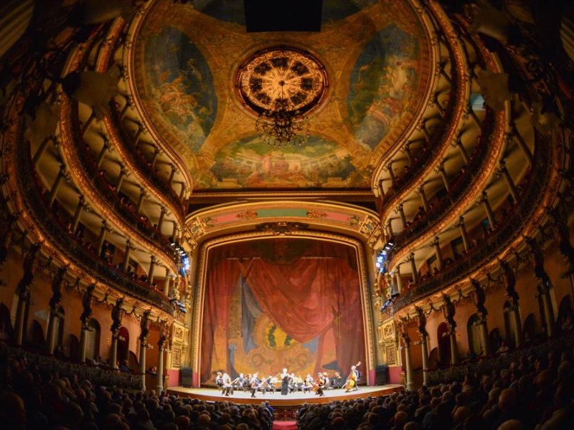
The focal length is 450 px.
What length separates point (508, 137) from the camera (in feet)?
45.3

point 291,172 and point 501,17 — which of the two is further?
point 291,172

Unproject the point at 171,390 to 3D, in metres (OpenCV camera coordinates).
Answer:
(-5.50, 8.32, 21.54)

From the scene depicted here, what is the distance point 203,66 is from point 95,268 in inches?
388

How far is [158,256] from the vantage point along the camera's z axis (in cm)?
2083

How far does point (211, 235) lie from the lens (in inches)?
1132

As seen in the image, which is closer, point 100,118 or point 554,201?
point 100,118

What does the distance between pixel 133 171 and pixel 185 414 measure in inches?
529

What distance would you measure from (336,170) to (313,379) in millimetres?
12025

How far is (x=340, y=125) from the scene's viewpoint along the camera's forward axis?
22.8 metres

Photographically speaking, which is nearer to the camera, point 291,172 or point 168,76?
point 168,76

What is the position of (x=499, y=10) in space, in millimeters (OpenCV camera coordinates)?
(2829, -2725, 6057)

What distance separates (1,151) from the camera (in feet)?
25.9

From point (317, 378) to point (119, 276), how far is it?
13.8m

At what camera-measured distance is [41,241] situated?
12.5 m

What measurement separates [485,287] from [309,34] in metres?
12.5

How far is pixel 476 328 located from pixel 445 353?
2.51 m

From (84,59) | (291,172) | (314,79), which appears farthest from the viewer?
(291,172)

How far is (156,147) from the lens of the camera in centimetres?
2114

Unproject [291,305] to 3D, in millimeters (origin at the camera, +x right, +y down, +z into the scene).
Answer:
(284, 5583, 27955)

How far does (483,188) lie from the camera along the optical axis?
1583 cm

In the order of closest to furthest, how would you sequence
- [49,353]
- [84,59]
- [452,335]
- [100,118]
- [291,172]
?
[100,118] → [84,59] → [49,353] → [452,335] → [291,172]

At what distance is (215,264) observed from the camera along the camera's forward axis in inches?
1125
